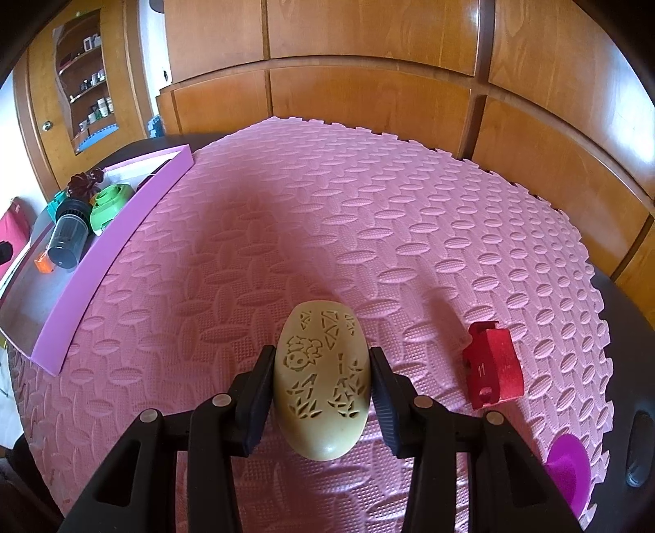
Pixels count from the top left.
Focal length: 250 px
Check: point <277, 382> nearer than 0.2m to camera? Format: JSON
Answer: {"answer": true}
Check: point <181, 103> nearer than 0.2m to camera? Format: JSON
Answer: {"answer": false}
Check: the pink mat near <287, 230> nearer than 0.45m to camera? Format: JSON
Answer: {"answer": true}
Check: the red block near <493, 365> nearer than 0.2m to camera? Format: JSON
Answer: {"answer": true}
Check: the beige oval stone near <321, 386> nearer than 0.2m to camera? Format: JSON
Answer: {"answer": true}
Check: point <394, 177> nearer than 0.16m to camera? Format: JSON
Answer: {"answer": false}
